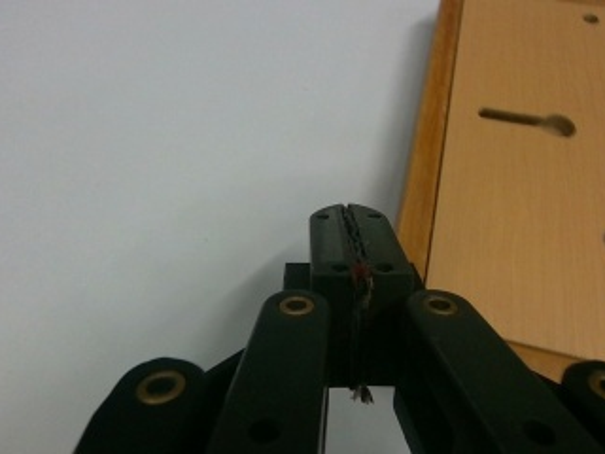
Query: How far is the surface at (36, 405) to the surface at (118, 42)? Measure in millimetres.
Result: 160 mm
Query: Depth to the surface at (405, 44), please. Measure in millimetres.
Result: 187 mm
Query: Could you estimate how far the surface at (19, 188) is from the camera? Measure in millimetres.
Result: 147 mm
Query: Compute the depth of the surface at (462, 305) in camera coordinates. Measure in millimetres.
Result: 70 mm
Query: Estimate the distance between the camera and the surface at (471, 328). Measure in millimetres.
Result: 64 mm
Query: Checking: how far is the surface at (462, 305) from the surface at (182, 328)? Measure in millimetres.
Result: 80 mm
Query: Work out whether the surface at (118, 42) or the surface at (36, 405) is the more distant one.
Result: the surface at (118, 42)
